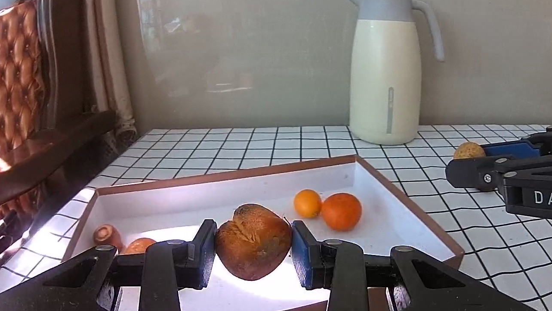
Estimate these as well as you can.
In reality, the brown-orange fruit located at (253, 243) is 1.3 inches wide.
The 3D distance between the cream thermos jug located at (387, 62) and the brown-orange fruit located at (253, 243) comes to 17.9 inches.
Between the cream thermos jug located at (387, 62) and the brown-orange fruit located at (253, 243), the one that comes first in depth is the brown-orange fruit.
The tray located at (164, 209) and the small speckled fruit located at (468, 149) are 12.9 inches apart.
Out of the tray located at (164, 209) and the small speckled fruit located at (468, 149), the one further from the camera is the tray.
